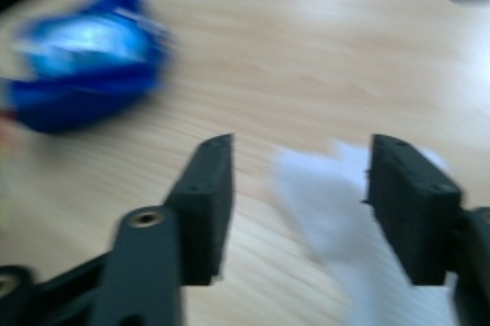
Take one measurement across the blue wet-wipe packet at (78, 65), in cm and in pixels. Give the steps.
Physical size ≈ 13.4 cm
Opposite edges: (8, 96), (161, 29)
Size in pixels = √((161 − 8)² + (96 − 29)²) = 167 px
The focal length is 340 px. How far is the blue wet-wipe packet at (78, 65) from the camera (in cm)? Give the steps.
Depth = focal length × physical size / size in pixels = 340 × 13.4 / 167 = 27.3 cm
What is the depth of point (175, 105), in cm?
27.8
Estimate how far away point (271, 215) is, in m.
0.197
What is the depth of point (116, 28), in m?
0.321
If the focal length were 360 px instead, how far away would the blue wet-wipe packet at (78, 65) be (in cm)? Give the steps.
Depth = focal length × physical size / size in pixels = 360 × 13.4 / 167 = 28.9 cm
